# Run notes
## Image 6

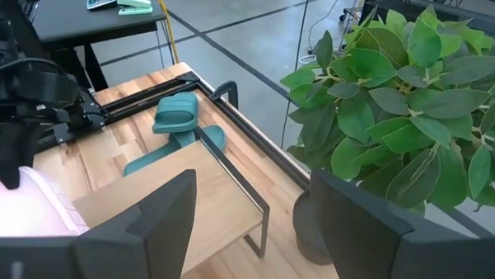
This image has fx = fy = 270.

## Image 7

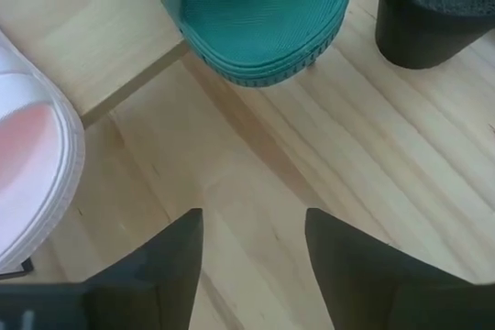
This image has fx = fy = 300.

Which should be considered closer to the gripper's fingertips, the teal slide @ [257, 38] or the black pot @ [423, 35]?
The teal slide.
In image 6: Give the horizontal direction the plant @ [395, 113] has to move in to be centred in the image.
Left.
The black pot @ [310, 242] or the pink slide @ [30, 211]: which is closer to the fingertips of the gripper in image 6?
The pink slide.
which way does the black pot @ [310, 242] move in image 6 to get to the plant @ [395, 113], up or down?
Up.
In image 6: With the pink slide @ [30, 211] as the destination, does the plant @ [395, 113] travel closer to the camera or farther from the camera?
Farther.
